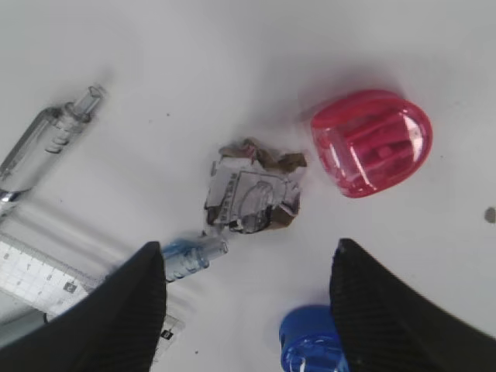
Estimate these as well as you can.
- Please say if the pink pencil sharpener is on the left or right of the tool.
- Right
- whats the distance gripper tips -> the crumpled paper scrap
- 25 millimetres
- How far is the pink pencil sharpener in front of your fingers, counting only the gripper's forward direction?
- 34 millimetres
